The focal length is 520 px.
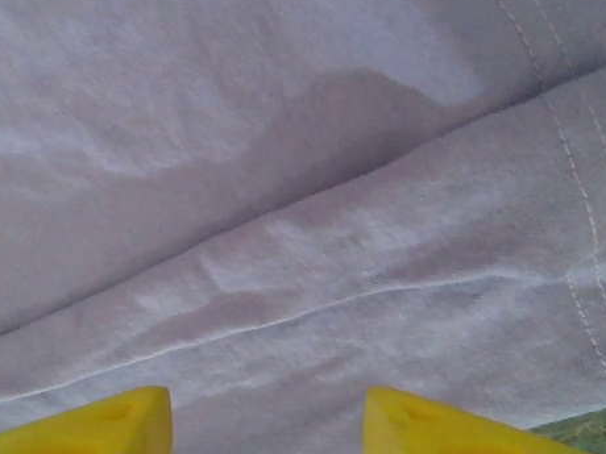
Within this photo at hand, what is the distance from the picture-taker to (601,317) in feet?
0.473

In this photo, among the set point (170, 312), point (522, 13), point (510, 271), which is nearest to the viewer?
point (522, 13)

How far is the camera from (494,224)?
140 mm

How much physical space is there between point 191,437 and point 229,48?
0.441 feet

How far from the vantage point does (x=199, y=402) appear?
0.177 m

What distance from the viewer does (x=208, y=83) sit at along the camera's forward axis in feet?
0.450

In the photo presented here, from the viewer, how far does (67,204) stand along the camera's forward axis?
0.514ft

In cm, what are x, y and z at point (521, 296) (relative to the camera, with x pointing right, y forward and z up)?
(6.0, 14.6, -1.9)

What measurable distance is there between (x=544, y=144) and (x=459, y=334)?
0.059 metres

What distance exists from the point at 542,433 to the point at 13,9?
197 millimetres

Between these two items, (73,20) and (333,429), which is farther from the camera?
(333,429)

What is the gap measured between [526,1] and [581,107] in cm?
2.8

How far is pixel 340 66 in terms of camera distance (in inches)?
5.16

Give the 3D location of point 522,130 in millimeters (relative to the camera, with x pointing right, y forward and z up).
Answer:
(54, 131, 24)

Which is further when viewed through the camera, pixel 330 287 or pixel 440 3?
pixel 330 287

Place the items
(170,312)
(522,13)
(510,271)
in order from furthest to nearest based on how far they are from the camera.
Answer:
(170,312) > (510,271) > (522,13)

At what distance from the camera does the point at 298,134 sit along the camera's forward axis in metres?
0.139

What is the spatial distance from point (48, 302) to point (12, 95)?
70mm

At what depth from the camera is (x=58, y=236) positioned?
0.161 m

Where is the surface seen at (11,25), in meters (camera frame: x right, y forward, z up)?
(-0.083, 0.138, 0.057)

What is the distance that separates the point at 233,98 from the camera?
137 millimetres

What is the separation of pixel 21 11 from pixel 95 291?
0.289 feet
